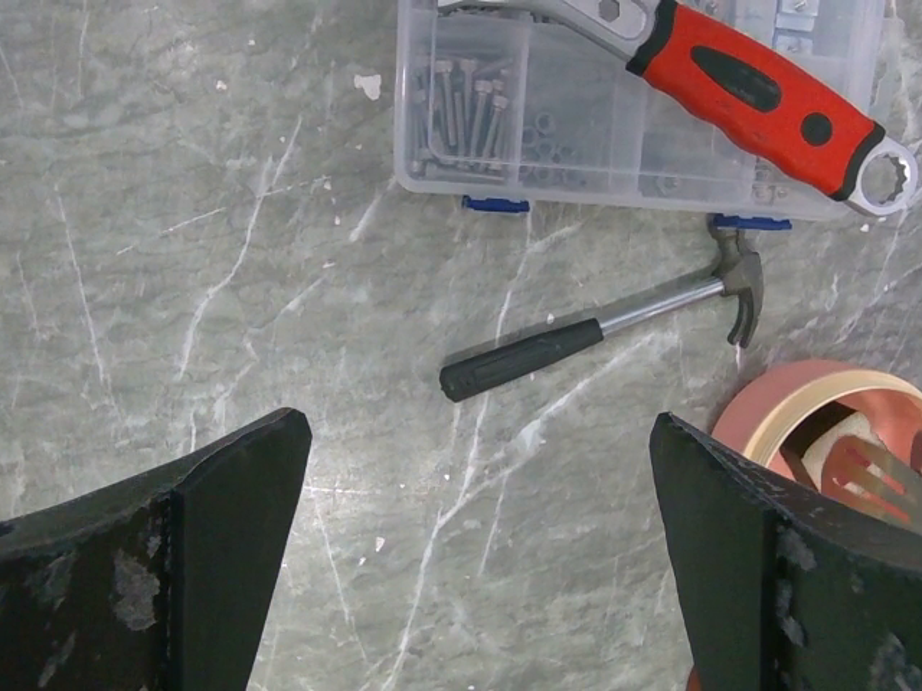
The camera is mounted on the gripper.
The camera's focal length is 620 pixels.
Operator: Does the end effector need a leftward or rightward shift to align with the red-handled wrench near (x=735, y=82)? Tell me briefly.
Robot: Right, that's it.
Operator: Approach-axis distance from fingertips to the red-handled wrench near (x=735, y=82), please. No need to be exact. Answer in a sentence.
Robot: I'd say 15 cm.
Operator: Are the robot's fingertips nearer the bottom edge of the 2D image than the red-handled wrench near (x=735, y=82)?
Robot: Yes.
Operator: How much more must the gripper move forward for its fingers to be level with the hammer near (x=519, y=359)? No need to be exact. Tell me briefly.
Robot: About 10 cm along the axis.
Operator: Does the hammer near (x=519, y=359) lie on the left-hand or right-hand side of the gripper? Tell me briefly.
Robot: Easy: right.
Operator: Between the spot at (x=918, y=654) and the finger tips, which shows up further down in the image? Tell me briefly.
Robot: In the image, the spot at (x=918, y=654) appears further down.
